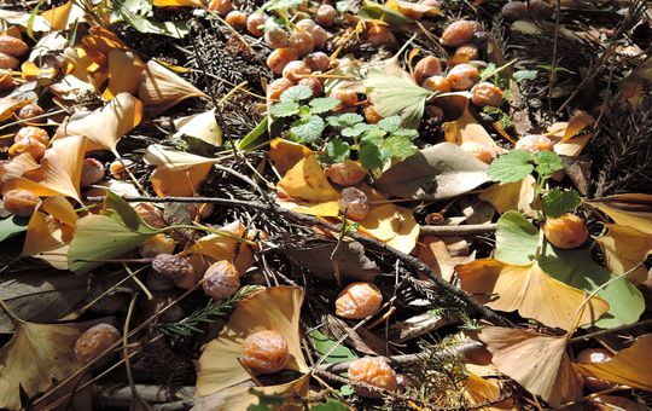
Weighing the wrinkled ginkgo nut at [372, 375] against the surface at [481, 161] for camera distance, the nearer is the wrinkled ginkgo nut at [372, 375].
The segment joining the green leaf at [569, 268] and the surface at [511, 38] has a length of 0.18 metres.
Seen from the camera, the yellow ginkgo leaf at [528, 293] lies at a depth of 0.34 metres.
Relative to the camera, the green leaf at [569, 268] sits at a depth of 0.36 metres.
